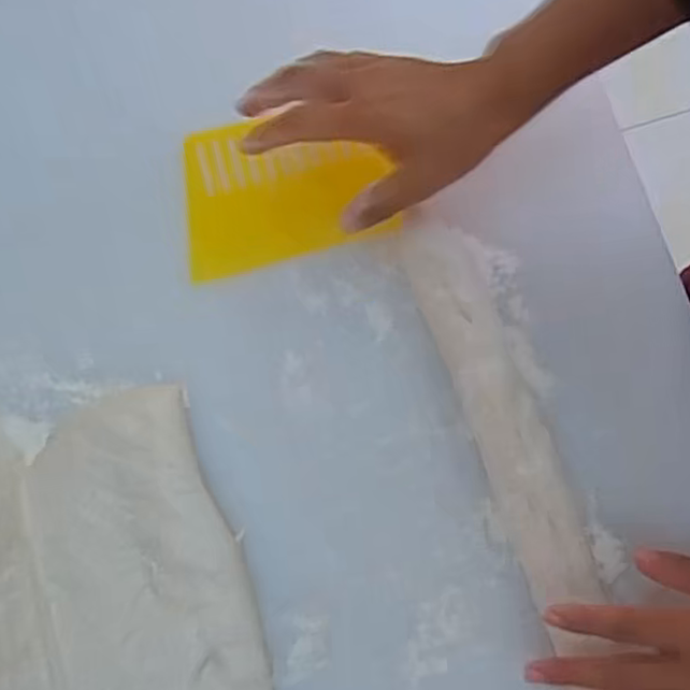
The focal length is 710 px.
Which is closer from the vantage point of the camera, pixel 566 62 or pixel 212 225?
pixel 566 62

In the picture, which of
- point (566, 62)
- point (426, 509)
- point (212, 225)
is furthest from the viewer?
point (212, 225)

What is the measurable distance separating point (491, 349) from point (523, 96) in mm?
139

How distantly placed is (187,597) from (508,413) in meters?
0.215

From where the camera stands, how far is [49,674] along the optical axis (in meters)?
0.400

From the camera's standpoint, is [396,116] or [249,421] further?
[249,421]

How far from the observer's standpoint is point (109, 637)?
0.405 meters

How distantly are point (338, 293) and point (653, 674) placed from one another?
0.295 metres

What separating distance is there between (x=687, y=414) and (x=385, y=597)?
216mm

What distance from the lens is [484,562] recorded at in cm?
41.3

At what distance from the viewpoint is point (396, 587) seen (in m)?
0.417

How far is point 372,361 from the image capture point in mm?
462

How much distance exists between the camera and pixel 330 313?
0.473 metres

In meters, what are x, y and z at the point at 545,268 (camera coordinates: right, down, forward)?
(0.132, -0.050, 0.461)

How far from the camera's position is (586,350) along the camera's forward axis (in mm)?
437

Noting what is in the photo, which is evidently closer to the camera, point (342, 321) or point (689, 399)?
point (689, 399)

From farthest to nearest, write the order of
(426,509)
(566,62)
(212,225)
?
(212,225) > (426,509) > (566,62)

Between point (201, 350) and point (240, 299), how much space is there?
0.041 metres

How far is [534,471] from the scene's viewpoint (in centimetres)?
39.6

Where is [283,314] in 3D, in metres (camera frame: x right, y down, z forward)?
(-0.038, -0.018, 0.472)

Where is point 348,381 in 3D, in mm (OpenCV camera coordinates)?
(3, 24, 459)

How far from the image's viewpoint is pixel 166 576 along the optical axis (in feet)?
1.367

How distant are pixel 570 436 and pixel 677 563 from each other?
102mm
